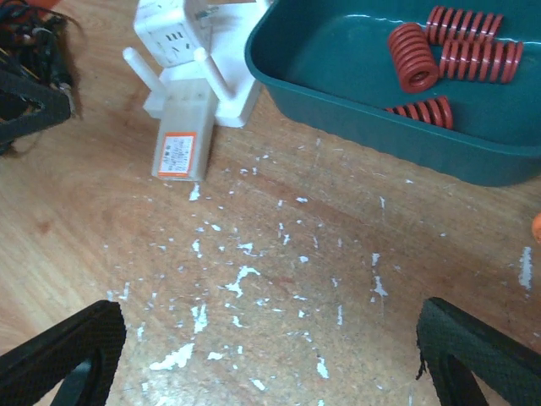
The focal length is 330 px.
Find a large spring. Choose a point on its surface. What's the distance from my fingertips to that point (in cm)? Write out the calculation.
Where the fingertips would meet: at (270, 314), depth ≈ 9.6 cm
Large spring: at (412, 55), depth ≈ 25.9 cm
Ahead = object depth − fingertip depth = 25.9 − 9.6 = 16.3 cm
Right of the fingertips ≈ 11.4 cm
Down from the fingertips ≈ -14.9 cm
Total distance = √(ahead² + right² + down²) = √(16.3² + 11.4² + (-14.9)²) = 24.9 cm
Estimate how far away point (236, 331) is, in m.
0.240
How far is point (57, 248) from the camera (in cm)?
32.4
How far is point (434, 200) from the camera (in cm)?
23.8
